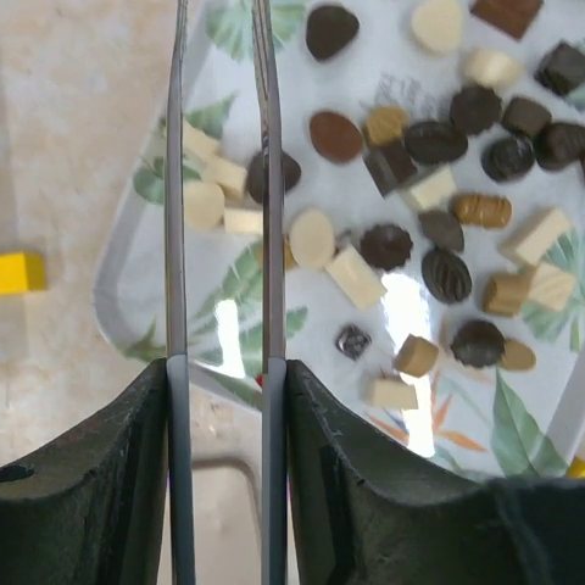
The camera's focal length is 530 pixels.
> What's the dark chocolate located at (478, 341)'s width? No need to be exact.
3 centimeters
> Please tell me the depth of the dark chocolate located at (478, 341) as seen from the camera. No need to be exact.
30 centimeters
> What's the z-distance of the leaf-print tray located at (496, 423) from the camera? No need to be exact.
32 centimeters
